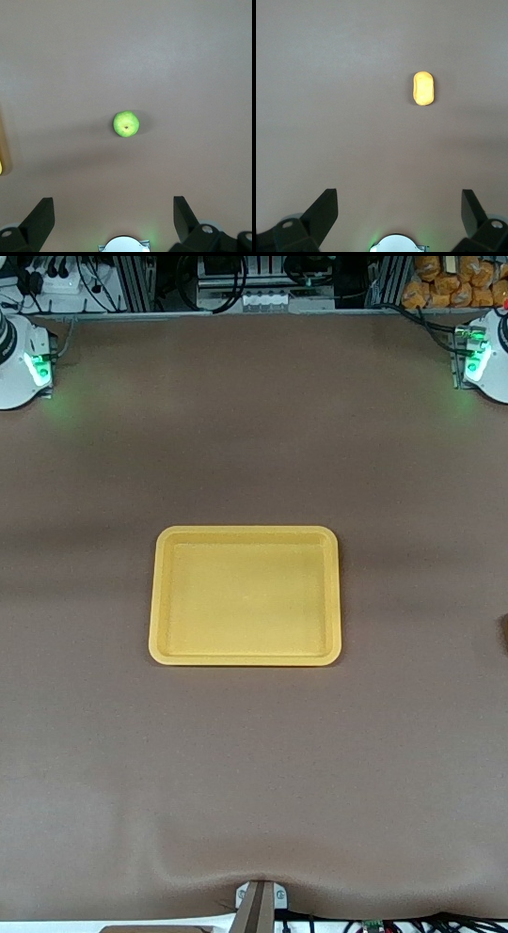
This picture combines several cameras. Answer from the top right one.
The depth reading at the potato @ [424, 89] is fifty-seven centimetres.
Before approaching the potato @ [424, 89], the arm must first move four centimetres to the right and twelve centimetres up.
